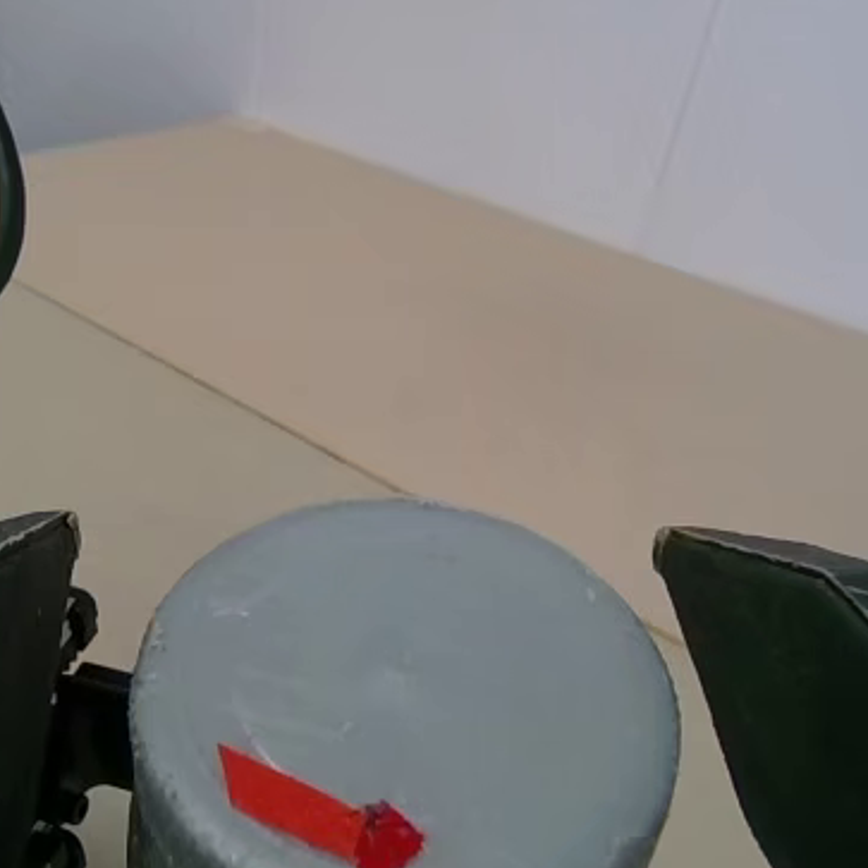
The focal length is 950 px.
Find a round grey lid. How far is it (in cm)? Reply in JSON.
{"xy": [412, 656], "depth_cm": 8.4}
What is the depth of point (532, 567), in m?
0.093
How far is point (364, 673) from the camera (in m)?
0.082
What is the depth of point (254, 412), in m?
0.426
